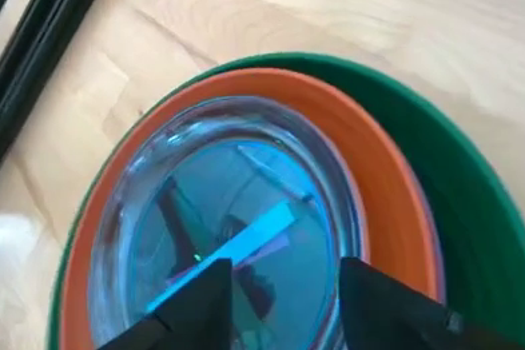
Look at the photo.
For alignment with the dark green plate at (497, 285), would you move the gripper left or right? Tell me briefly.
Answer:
Confirmed: right.
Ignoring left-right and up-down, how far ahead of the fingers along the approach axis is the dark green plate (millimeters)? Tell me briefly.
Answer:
Around 10 millimeters to go.
